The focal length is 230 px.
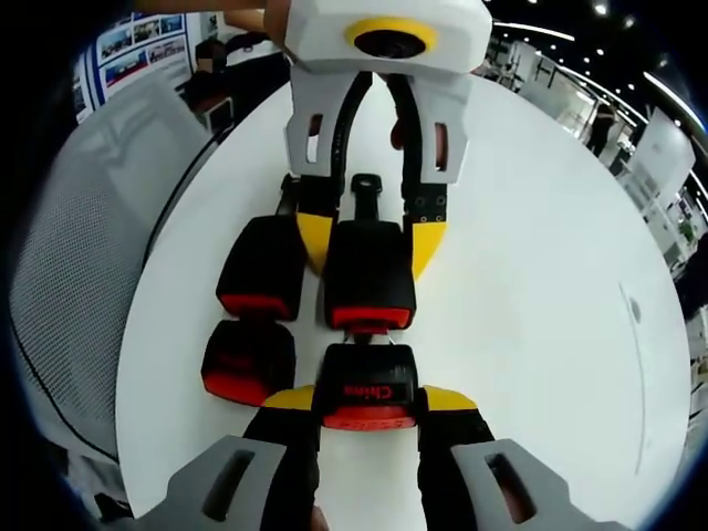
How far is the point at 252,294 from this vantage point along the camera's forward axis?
12.5 cm

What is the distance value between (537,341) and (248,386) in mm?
205

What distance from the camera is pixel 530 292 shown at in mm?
168

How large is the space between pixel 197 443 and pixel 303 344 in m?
0.111

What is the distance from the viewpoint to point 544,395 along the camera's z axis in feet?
0.400

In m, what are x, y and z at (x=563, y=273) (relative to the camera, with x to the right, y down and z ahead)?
(0.214, -0.001, 0.181)

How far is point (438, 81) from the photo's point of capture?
0.084m

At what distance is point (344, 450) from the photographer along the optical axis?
0.358 ft

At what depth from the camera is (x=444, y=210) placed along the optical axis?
0.431 ft

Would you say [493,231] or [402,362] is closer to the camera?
[402,362]

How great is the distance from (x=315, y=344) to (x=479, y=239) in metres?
0.165

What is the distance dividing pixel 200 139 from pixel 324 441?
40.6cm

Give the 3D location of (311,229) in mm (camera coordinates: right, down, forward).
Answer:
(-30, -27, 138)

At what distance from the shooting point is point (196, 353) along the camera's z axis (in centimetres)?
13.1

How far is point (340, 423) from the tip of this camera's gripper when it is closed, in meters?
0.033

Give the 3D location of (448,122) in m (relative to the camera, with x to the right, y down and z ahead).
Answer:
(0.046, -0.081, 0.100)

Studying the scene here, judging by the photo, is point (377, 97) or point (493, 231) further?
point (377, 97)

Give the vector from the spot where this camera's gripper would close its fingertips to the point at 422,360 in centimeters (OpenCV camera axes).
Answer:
(3.4, -0.7, 1.4)

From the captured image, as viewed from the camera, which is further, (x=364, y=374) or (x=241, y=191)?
(x=241, y=191)

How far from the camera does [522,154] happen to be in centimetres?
31.6

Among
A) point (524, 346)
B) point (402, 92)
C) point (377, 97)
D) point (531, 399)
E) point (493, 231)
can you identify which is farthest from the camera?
point (377, 97)

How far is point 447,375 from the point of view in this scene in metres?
0.134

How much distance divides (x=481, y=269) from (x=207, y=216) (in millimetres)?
265

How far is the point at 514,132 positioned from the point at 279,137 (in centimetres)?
50.3

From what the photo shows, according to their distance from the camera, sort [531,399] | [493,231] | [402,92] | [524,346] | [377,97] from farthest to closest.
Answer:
[377,97] > [493,231] > [524,346] > [531,399] > [402,92]

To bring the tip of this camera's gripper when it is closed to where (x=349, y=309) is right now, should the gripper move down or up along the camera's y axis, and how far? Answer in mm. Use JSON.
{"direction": "up", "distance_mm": 43}

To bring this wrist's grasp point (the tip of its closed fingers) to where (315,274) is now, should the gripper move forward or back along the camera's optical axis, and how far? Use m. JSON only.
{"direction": "forward", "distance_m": 0.042}
